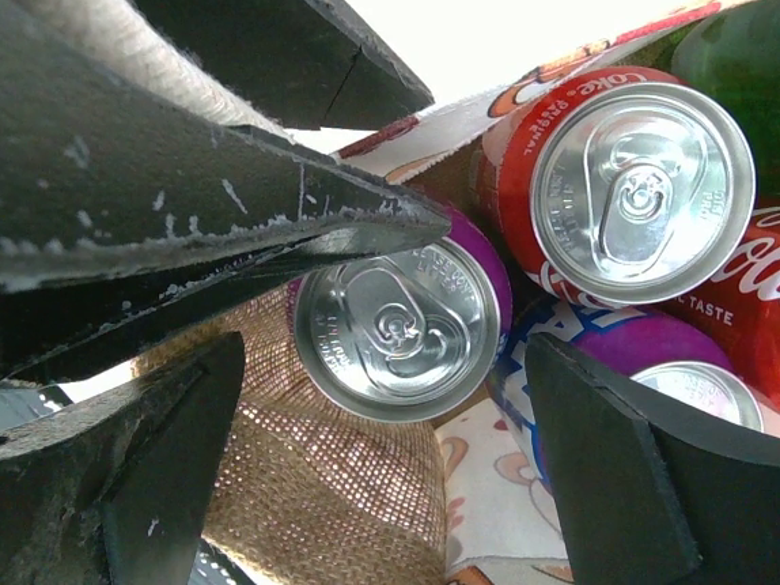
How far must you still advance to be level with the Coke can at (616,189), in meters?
0.014m in the pointing direction.

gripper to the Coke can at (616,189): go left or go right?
The Coke can at (616,189)? right.

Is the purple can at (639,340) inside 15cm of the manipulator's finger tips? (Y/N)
Y

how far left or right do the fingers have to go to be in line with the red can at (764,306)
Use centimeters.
9.8cm to the right, more or less.

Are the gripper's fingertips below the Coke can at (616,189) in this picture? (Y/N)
Y.

